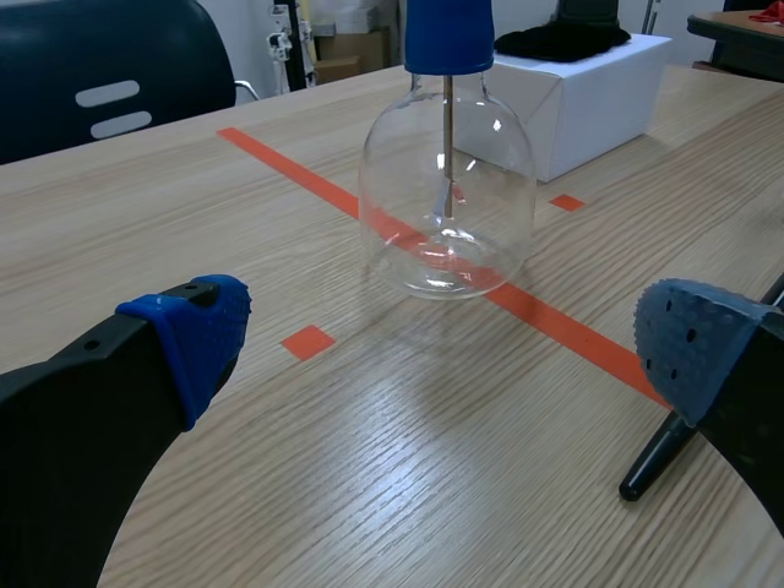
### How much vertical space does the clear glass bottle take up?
10.5cm.

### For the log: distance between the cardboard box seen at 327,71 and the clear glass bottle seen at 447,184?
234.3cm.

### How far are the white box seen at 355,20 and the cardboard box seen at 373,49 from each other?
15.5cm.

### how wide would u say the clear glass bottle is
8.8cm.

